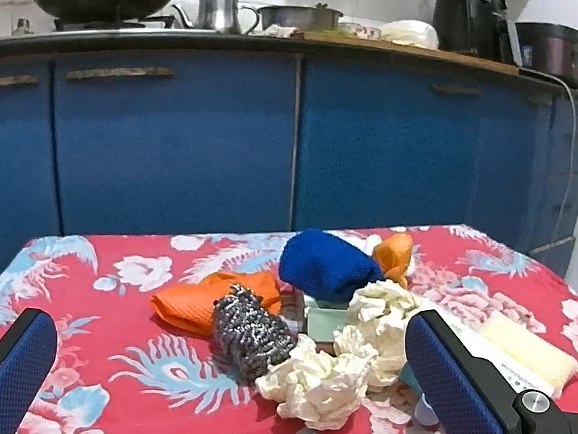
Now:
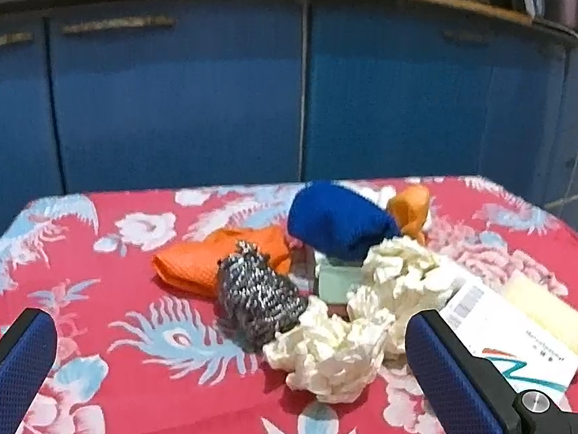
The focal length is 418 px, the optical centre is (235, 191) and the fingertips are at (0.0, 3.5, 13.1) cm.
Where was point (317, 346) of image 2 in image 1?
[306, 376]
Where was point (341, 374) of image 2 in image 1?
[328, 401]
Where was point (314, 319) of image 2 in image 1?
[303, 354]
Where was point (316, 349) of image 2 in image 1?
[306, 379]
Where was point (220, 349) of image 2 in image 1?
[214, 382]
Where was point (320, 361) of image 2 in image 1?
[309, 390]
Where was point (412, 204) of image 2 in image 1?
[396, 251]
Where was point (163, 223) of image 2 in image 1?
[160, 266]
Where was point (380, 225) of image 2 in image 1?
[365, 270]
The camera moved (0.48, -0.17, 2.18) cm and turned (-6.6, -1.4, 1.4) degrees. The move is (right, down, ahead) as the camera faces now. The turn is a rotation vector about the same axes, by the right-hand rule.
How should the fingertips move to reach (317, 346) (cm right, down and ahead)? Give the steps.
Match in image 1: (306, 376)
Lens distortion: too large to triangulate
Depth ≈ 18.0 cm
Right of the camera ≈ 3.8 cm
Down from the camera ≈ 7.1 cm
Offset = (right, down, depth) - fingertips = (3.8, 7.1, 18.0) - (0.0, 3.5, 13.1) = (3.8, 3.6, 4.9) cm
Between the fingers? no
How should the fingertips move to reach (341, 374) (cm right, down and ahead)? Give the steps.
Match in image 1: (328, 401)
Lens distortion: too large to triangulate
Depth ≈ 17.1 cm
Right of the camera ≈ 4.8 cm
Down from the camera ≈ 8.2 cm
Offset = (right, down, depth) - fingertips = (4.8, 8.2, 17.1) - (0.0, 3.5, 13.1) = (4.8, 4.7, 4.0) cm
Between the fingers? no
